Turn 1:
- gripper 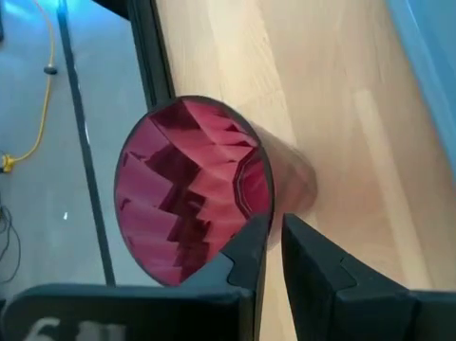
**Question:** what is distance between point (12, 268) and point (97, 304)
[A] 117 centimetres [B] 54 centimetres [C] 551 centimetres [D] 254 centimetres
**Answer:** D

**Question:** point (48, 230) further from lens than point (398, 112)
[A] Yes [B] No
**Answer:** A

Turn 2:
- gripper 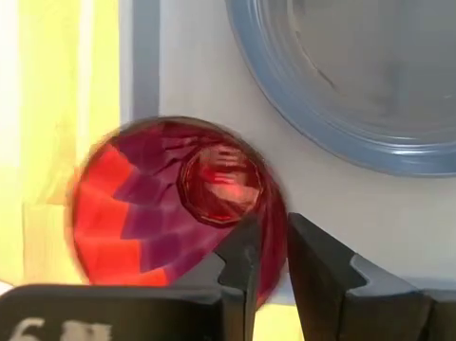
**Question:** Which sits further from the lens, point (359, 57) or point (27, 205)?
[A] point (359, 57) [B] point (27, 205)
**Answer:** B

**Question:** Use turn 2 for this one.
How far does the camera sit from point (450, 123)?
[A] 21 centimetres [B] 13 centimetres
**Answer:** A

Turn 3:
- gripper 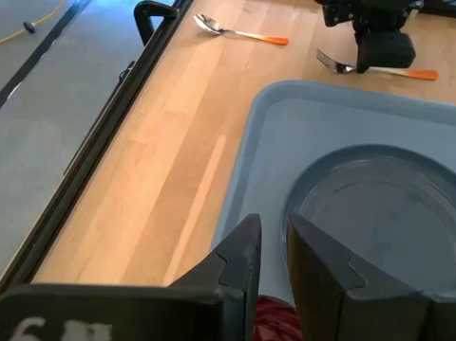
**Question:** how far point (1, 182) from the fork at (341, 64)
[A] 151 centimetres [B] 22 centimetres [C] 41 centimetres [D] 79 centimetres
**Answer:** A

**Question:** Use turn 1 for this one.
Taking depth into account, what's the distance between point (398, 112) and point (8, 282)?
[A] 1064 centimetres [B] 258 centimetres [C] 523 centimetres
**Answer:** B

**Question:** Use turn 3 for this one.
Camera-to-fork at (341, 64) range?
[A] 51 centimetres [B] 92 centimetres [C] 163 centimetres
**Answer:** A

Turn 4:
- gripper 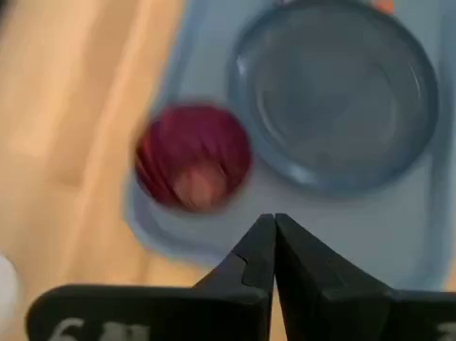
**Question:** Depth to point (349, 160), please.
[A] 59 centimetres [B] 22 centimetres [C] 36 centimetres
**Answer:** C

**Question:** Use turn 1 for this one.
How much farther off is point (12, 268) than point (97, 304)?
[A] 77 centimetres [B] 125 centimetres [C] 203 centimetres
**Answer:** C

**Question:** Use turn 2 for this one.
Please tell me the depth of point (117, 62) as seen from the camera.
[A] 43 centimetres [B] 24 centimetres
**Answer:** B

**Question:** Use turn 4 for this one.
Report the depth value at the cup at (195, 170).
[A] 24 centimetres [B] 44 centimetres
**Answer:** A

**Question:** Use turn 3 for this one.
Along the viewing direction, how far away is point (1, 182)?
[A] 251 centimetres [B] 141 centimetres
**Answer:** B

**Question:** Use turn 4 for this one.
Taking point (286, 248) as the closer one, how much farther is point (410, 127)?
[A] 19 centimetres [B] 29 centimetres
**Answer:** B

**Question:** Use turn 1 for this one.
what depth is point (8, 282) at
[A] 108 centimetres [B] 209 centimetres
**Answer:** B

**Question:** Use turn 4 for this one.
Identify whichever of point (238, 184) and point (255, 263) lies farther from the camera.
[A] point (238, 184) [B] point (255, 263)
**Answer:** A

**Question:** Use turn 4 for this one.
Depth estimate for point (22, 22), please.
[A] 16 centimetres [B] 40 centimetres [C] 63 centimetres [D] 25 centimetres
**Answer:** B

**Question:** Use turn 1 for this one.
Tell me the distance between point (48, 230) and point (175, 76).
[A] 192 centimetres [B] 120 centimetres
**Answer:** A

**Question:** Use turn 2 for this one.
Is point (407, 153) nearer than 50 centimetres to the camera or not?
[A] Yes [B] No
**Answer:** A

